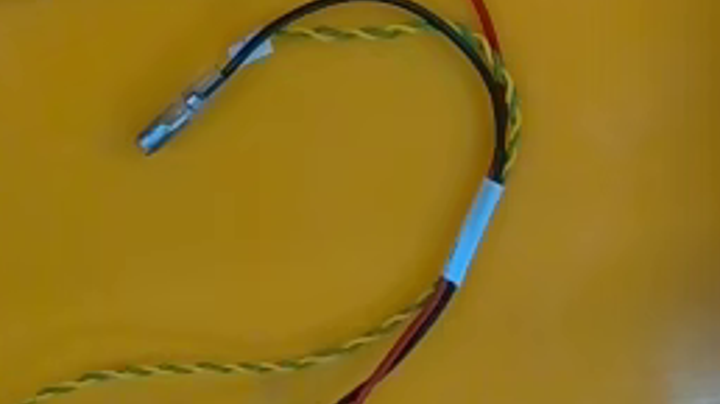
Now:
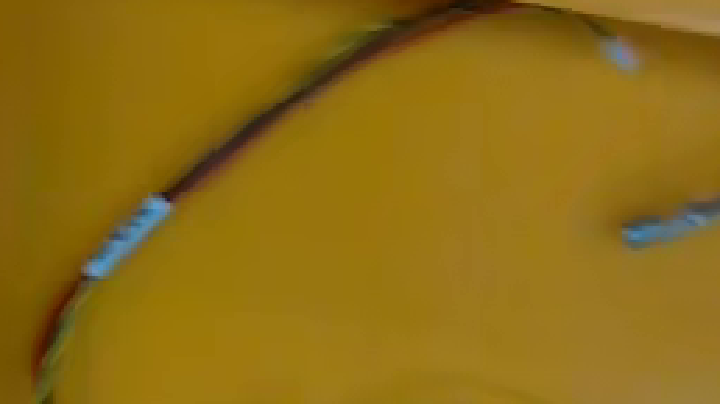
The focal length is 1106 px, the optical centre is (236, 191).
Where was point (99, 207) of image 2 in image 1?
out of view
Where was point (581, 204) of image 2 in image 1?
[91, 129]
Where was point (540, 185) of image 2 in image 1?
[42, 125]
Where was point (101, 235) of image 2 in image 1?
out of view
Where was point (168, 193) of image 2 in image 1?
out of view
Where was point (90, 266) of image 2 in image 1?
out of view
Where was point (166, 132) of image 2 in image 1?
out of view
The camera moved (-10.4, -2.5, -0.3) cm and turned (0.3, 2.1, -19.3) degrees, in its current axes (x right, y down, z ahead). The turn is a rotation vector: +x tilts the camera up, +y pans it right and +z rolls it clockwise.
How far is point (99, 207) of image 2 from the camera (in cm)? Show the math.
Same point in image 1: out of view, so can't triangulate
Estimated depth ≈ 23.4 cm
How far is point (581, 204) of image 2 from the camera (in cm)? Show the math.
Same point in image 1: (91, 129)
Lens distortion: small
Corrected for the turn = (91, 129) rotated by (-0.3, -2.1, 19.3) degrees = (78, 83)
Shift in x = 78 − 581 = -503 px
Pixels from centre = 78 − 236 = -158 px
Depth = (focal length × move right − pixels from centre × move ahead) / shift = (1106 × (-10.4) − (-158) × (-0.3)) / (-503) = (-11502.4 − 47.4) / (-503) = -11549.8 / (-503) = 23.0 cm
